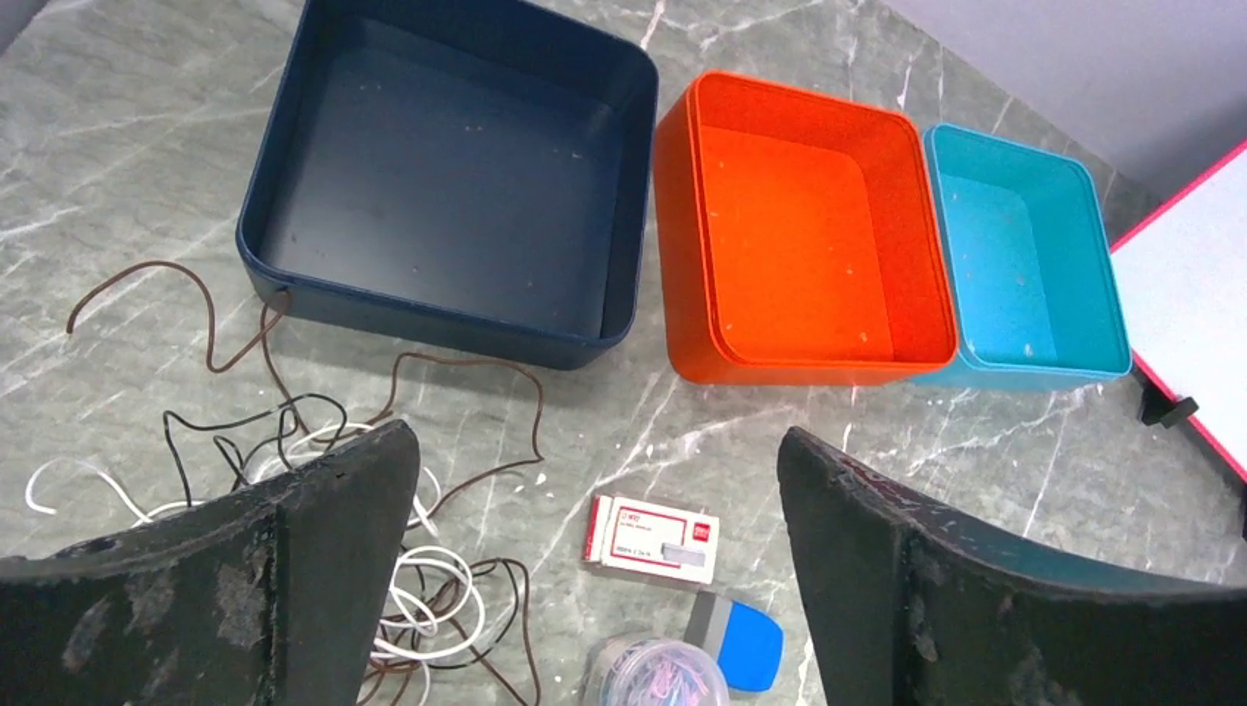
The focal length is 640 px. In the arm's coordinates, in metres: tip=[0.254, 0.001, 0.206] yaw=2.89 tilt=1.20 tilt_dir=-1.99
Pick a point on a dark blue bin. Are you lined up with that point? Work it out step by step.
Dark blue bin: pixel (443, 216)
Spot straight below the gripper: (457, 486)
Offset right in the picture ≈ -0.020 m
Offset up in the picture ≈ 0.148 m
Picture right, in the arm's axes = (cos(yaw), sin(yaw)) = (cos(2.89), sin(2.89)) = (-0.969, 0.249)
Picture up, in the arm's axes = (-sin(yaw), cos(yaw)) = (-0.249, -0.969)
Move = offset right × picture right + offset up × picture up = -0.020 × (-0.969, 0.249) + 0.148 × (-0.249, -0.969) = (-0.017, -0.148) m
Goal = tip + move = (0.254, 0.001) + (-0.017, -0.148) = (0.237, -0.147) m
Distance to move = √((-0.017)² + (-0.148)²) = 0.149 m
Lined up (within 0.02 m)? 0.149 ≥ 0.02, so no
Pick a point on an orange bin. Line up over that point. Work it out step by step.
Orange bin: pixel (808, 300)
Spot straight below the gripper: (457, 486)
Offset right in the picture ≈ 0.229 m
Offset up in the picture ≈ 0.136 m
Picture right, in the arm's axes = (cos(yaw), sin(yaw)) = (cos(2.89), sin(2.89)) = (-0.969, 0.249)
Picture up, in the arm's axes = (-sin(yaw), cos(yaw)) = (-0.249, -0.969)
Move = offset right × picture right + offset up × picture up = 0.229 × (-0.969, 0.249) + 0.136 × (-0.249, -0.969) = (-0.256, -0.075) m
Goal = tip + move = (0.254, 0.001) + (-0.256, -0.075) = (-0.002, -0.074) m
Distance to move = √((-0.256)² + (-0.075)²) = 0.267 m
Lined up already (within 0.02 m)? 0.267 ≥ 0.02, so no
